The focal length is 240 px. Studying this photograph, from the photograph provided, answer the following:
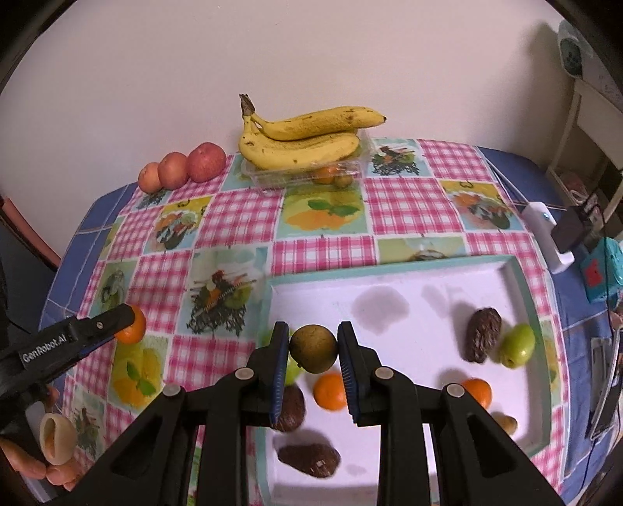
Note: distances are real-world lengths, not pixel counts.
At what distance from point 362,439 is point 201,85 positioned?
0.573 m

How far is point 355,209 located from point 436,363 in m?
0.207

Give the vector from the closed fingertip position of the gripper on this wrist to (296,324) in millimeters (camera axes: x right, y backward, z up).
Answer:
(-15, -108, -21)

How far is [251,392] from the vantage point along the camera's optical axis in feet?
0.233

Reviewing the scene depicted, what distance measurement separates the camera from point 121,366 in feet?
0.769

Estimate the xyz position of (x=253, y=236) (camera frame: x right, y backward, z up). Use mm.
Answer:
(-74, -301, 40)

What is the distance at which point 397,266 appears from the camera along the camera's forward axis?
0.225 m

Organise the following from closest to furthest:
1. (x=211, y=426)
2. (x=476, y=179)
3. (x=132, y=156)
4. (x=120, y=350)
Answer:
(x=211, y=426)
(x=120, y=350)
(x=476, y=179)
(x=132, y=156)

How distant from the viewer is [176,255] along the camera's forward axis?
1.030 ft

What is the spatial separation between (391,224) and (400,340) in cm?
13.9

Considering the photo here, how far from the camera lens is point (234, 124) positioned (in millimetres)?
393

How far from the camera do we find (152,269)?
0.312m

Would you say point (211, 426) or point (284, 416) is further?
point (284, 416)

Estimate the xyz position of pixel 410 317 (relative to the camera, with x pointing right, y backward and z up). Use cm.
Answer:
(10.1, -22.1, -5.0)

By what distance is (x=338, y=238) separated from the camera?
0.910ft

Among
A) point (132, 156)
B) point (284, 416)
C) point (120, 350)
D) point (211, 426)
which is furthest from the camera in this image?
point (132, 156)

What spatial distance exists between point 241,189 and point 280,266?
180 millimetres

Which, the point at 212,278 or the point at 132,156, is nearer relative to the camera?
the point at 212,278

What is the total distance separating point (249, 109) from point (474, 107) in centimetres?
40.9

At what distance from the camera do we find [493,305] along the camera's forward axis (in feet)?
0.679

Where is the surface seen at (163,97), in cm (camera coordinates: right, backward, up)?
(-29.8, -32.2, 34.5)

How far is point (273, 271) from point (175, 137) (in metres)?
0.405

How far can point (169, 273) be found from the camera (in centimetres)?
30.2

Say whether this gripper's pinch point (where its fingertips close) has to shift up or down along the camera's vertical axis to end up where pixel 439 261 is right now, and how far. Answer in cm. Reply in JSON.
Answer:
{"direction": "up", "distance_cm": 4.2}

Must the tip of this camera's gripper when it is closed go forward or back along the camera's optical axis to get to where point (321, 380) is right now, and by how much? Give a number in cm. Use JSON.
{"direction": "forward", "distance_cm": 5.2}

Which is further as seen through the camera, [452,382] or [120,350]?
[120,350]

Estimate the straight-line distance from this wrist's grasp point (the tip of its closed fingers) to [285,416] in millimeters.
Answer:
96
